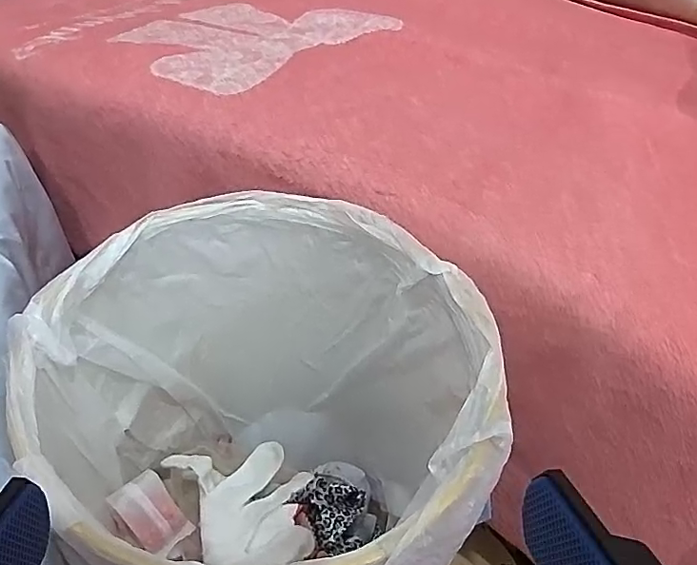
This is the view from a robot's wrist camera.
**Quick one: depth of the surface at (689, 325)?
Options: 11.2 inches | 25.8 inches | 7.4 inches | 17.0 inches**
11.2 inches

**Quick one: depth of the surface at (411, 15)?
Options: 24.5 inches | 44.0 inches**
24.5 inches

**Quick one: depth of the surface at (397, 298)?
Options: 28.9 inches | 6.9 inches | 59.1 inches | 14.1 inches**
14.1 inches

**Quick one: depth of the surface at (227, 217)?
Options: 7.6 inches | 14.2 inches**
14.2 inches

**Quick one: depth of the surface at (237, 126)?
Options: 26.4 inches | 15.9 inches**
15.9 inches

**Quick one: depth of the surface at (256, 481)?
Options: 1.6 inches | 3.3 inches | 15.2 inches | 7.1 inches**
15.2 inches

